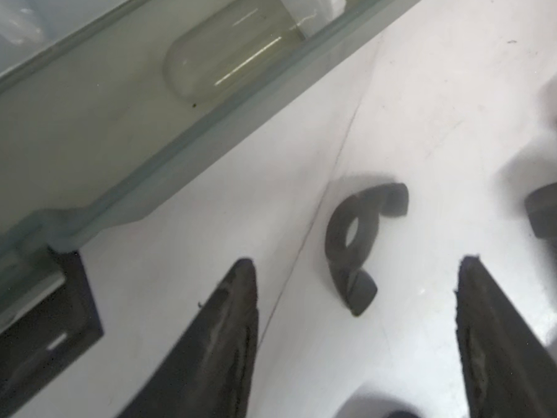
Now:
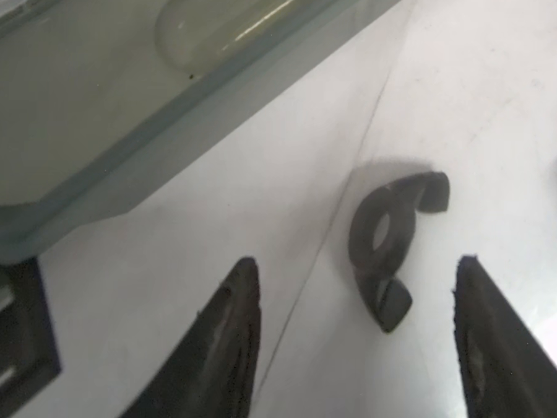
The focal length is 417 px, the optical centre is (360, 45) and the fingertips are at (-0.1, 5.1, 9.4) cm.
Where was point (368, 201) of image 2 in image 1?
[342, 208]
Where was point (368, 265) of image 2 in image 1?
[340, 260]
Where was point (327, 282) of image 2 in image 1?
[307, 275]
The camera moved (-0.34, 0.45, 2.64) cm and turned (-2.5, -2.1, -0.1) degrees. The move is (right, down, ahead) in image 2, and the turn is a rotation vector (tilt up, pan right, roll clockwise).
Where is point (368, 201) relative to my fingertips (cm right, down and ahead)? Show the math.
In image 1: (342, 208)
Lens distortion: small, but non-square pixels can throw off triangulation
Estimated depth ≈ 11.3 cm
Right of the camera ≈ 0.2 cm
Down from the camera ≈ 4.0 cm
Offset = (right, down, depth) - fingertips = (0.2, 4.0, 11.3) - (-0.1, 5.1, 9.4) = (0.3, -1.1, 1.9) cm
Between the fingers? no
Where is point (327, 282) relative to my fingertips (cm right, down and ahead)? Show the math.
In image 1: (307, 275)
Lens distortion: small
With the camera's turn undone = (307, 275) rotated by (2.5, 2.1, 0.1) degrees = (323, 251)
Disparity in y = 251 - 282 = -31 px
Pixels from centre = 251 - 45 = 206 px
Depth = (focal length × move down - pixels from centre × move ahead) / disparity = (417 × 0.45 - 206 × 2.64) / (-31) = (187.65 - 543.84) / (-31) = -356.19 / (-31) = 11.5 cm
Right of the camera ≈ -0.9 cm
Down from the camera ≈ 6.1 cm
Offset = (right, down, depth) - fingertips = (-0.9, 6.1, 11.5) - (-0.1, 5.1, 9.4) = (-0.8, 1.0, 2.1) cm
Between the fingers? no
